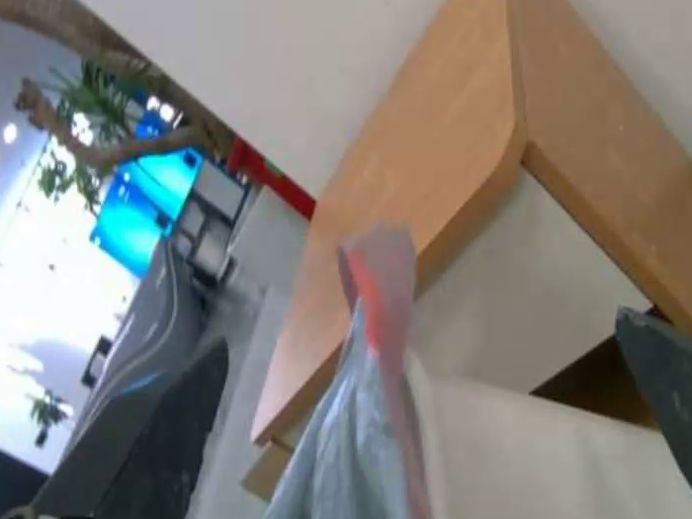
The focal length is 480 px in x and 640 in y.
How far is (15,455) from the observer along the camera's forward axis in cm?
540.5

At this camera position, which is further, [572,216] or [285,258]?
[285,258]

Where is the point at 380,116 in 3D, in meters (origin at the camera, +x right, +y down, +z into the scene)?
(0.046, -0.139, 0.634)

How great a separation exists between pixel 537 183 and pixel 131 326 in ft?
19.571

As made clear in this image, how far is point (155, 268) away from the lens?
594.7 cm

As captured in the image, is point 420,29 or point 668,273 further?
point 420,29

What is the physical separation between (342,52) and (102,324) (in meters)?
5.912

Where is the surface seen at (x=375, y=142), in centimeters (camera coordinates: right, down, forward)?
(3.7, -10.8, 60.3)

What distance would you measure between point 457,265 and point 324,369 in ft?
0.504

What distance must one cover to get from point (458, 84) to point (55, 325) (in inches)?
243.86

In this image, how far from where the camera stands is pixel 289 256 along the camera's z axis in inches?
47.63

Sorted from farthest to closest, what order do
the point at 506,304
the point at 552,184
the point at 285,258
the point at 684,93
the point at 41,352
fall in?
the point at 41,352, the point at 285,258, the point at 684,93, the point at 506,304, the point at 552,184

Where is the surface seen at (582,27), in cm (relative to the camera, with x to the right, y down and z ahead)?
(27.0, -19.9, 53.8)

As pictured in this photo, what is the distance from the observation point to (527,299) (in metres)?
0.377

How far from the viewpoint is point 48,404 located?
5.561m

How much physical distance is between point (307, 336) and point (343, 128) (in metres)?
0.302

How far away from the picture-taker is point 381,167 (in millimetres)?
540

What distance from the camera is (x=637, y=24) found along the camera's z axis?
58.9 cm

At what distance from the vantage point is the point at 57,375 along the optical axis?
18.402ft

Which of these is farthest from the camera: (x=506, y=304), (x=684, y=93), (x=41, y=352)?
(x=41, y=352)

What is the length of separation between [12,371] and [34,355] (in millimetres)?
227

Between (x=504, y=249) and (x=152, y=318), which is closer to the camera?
(x=504, y=249)

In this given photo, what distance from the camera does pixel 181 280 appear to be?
19.887 feet
